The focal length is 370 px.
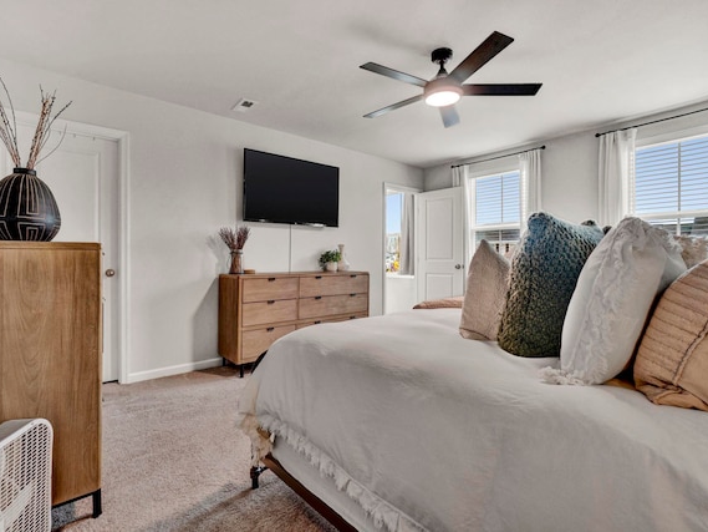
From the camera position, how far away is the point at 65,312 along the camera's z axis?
4.59 ft

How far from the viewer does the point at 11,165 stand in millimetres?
2674

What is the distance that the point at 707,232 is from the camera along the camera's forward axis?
3.52 m

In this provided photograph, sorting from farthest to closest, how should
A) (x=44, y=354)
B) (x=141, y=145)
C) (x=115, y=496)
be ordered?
(x=141, y=145)
(x=115, y=496)
(x=44, y=354)

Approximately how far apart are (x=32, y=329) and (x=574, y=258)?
192cm

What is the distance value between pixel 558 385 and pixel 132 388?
3259mm

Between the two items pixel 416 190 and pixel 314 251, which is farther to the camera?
pixel 416 190

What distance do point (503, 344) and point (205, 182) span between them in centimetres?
329

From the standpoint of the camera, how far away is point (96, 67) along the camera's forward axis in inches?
108

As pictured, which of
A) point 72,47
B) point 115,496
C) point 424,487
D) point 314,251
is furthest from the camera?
point 314,251

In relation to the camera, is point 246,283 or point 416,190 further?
point 416,190

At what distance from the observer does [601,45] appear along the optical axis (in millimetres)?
2521

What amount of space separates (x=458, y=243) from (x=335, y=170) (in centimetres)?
202

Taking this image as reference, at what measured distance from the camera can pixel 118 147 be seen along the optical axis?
315 centimetres

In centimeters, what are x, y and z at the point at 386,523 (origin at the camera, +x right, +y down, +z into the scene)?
(9, 73, 104)

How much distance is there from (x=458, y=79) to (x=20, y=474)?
2850 mm

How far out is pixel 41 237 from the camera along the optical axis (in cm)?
154

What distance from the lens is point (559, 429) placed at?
786mm

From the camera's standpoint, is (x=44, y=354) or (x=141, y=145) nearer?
(x=44, y=354)

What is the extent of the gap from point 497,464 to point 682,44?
319cm

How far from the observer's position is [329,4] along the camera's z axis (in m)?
2.08

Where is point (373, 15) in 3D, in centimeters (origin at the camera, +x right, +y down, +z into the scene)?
(12, -149, 218)

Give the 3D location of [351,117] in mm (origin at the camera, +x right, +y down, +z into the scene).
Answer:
(-30, -1526, 3764)
